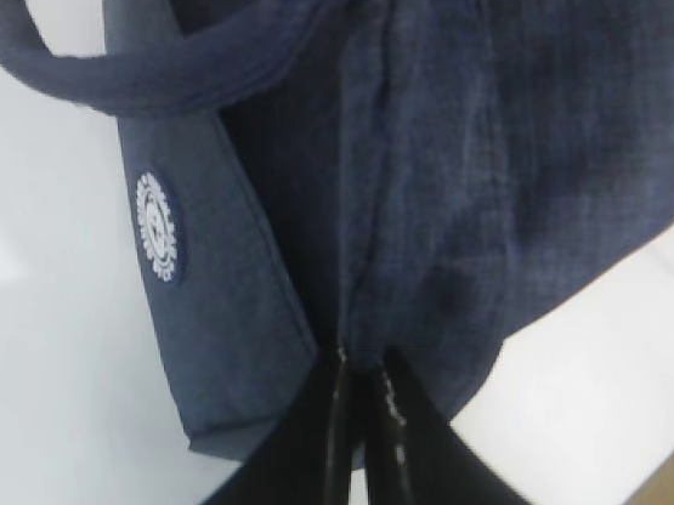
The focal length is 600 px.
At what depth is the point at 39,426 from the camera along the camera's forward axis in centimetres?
19.5

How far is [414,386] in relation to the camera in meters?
0.107

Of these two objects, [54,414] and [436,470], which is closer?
[436,470]

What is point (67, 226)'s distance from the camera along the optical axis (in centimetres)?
22.6

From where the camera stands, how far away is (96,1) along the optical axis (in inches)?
10.44

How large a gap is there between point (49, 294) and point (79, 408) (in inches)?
1.70

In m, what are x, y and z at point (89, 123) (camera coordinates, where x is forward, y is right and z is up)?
(0.244, -0.100, 0.053)

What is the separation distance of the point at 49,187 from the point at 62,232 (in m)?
0.019

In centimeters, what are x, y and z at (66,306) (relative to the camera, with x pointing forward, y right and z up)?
(21.4, -9.5, -1.9)

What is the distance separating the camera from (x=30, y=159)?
0.761ft

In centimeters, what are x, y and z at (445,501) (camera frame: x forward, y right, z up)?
(7.4, 1.3, -3.0)

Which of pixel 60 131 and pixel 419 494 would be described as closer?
pixel 419 494

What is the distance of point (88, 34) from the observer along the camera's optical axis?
0.259 meters

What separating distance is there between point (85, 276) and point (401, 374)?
5.97 inches

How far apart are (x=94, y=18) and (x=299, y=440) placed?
0.238 metres

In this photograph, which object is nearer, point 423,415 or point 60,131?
point 423,415

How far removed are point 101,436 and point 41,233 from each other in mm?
78

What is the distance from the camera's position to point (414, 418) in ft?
0.315

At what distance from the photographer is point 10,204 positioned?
224 mm

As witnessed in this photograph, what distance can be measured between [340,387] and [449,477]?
0.083ft

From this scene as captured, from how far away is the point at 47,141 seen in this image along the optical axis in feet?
0.776
